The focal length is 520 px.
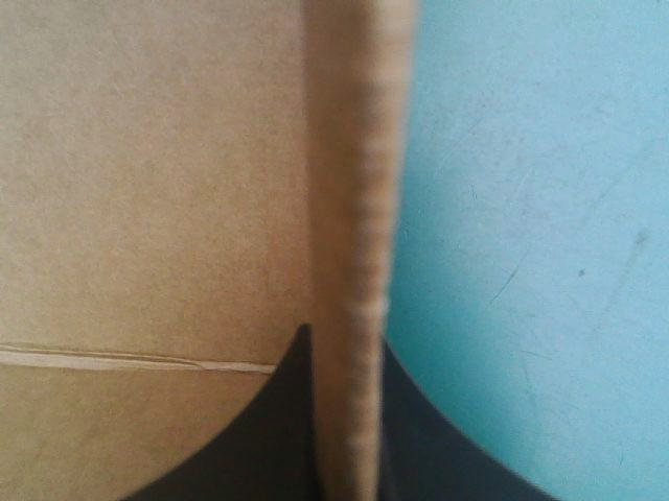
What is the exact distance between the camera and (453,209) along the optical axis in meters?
0.318

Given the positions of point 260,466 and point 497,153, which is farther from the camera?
point 497,153

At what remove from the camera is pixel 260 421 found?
0.079 m

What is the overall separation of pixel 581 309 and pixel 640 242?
50mm

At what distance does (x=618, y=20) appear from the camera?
31.3 centimetres

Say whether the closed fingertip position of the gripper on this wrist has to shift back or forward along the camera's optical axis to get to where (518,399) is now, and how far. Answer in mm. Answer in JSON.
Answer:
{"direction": "forward", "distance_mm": 176}

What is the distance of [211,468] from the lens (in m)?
0.066

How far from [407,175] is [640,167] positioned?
0.435 feet

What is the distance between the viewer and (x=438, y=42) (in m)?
0.333

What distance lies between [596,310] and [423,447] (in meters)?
0.263

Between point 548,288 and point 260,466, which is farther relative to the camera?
point 548,288

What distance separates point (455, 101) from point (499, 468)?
0.288 metres

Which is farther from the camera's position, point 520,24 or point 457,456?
point 520,24

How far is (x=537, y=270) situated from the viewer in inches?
11.98

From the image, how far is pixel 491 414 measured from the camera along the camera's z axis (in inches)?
11.82

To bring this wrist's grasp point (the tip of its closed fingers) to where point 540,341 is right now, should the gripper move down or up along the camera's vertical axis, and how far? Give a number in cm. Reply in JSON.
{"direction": "down", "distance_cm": 3.5}

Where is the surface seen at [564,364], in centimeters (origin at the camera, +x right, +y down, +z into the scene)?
(13.2, 7.9, 29.6)

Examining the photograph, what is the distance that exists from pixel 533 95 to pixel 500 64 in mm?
29

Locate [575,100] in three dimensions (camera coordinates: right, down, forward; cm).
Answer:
(14.5, -7.5, 31.2)

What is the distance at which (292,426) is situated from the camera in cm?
7.8

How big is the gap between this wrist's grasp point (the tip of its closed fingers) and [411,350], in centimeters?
20.1

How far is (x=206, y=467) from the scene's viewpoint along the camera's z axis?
6.6 cm

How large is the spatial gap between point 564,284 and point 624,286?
0.102 feet

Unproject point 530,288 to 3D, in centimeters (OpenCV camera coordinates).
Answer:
(11.5, 3.7, 30.4)

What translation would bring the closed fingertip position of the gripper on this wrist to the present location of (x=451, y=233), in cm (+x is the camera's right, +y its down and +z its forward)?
(7.1, -2.8, 19.5)
